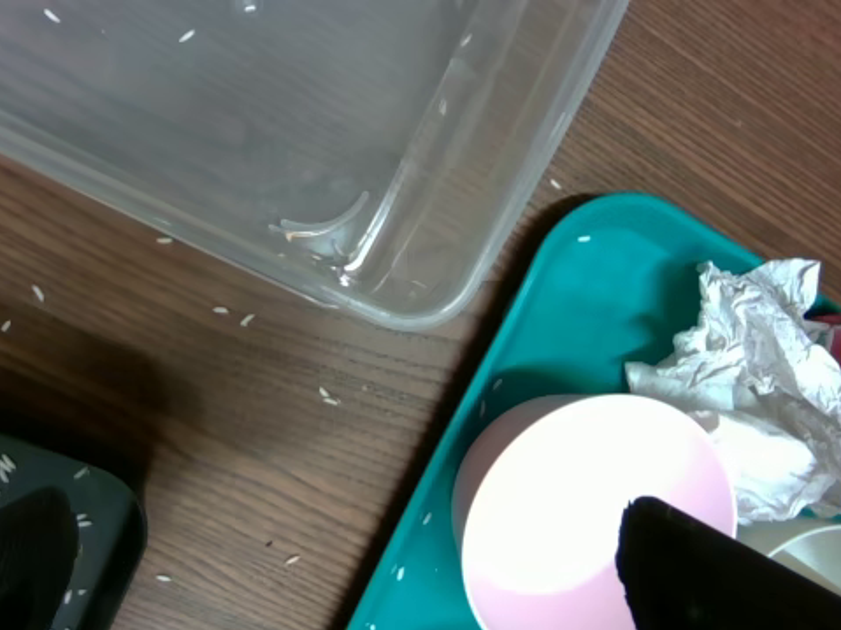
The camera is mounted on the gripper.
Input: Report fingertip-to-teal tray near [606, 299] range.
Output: The fingertips are 21.2 centimetres from the teal tray.
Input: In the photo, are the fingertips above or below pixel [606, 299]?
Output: The fingertips appear below pixel [606, 299] in the photo.
